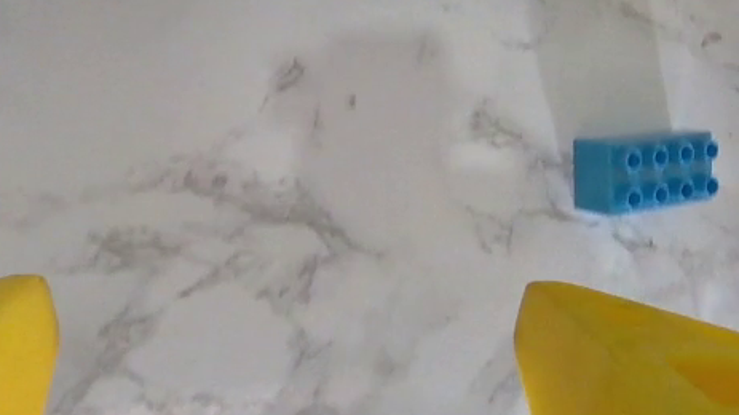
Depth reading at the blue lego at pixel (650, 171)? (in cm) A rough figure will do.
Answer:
Approx. 26 centimetres.
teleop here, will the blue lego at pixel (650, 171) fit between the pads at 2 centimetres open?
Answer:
Nope.
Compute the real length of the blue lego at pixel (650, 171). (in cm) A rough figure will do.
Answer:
Approx. 6 centimetres.
